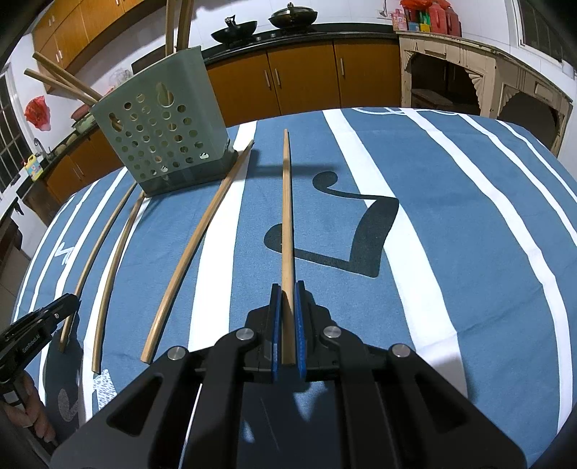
[request] Check whether the distance from the camera to point [238, 75] exceeds 210 cm.
a. No
b. Yes
[reply] a. No
[request] For this image, determine the depth of point [251, 226].
a. 17.7 cm
b. 30.9 cm
[reply] a. 17.7 cm
[request] Distance from camera: which is greater, point [456, 222] or point [226, 52]?
a. point [456, 222]
b. point [226, 52]
[reply] b. point [226, 52]
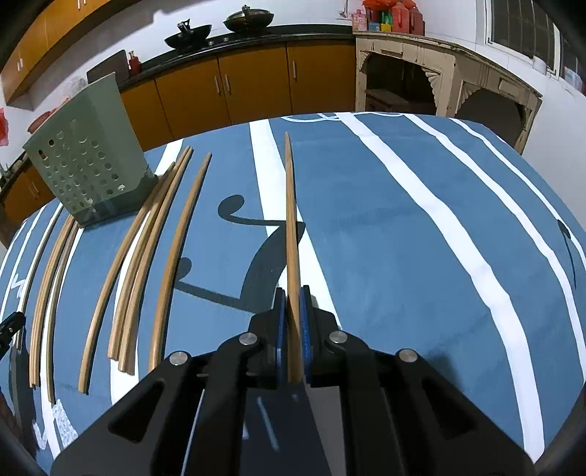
[request] Check whether the distance from the camera to point [271, 408] exceeds 15 cm.
a. No
b. Yes
[reply] a. No
[request] For this image, determine the depth of point [127, 286].
a. 4.7 cm
b. 8.1 cm
c. 13.8 cm
d. 23.5 cm
[reply] c. 13.8 cm
[request] Distance from camera: which is greater, point [309, 218] or point [167, 162]?
a. point [167, 162]
b. point [309, 218]
[reply] a. point [167, 162]
